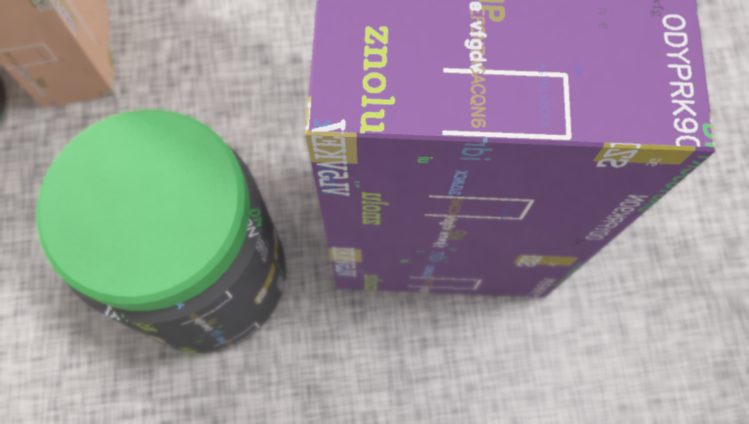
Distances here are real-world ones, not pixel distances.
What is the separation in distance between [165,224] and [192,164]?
0.073 ft

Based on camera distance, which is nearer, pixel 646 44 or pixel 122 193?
pixel 646 44

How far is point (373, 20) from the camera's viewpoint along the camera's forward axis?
0.173 m

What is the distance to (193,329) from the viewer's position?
25.5 cm

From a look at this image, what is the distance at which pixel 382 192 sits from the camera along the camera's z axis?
0.650 ft

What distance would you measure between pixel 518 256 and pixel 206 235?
0.371ft

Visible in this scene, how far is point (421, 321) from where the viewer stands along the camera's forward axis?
1.045 ft

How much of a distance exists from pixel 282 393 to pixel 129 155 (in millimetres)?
132

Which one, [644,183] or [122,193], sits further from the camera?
[122,193]

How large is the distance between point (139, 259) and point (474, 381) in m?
0.161

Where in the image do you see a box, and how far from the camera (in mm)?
(497, 135), 163 mm

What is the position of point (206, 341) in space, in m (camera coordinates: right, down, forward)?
(-0.068, 0.052, 0.281)

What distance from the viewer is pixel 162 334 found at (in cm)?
25.7

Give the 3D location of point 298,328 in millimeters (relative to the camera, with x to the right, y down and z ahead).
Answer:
(-35, 53, 317)

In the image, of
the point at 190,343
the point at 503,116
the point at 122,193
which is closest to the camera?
the point at 503,116

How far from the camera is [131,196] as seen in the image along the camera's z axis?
0.745 ft

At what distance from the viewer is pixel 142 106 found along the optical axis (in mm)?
353

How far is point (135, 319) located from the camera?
23.3cm
